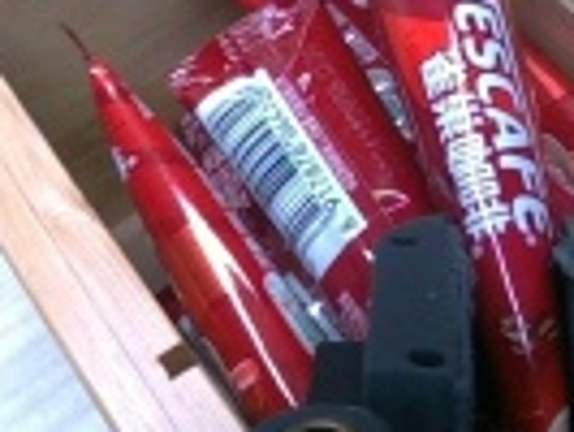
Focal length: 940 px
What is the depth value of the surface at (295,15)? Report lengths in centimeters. Close to 14.1 cm.
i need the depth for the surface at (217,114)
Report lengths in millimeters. About 134 mm from the camera.
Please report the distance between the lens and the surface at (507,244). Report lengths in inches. The surface at (507,244) sits about 3.6 in away.
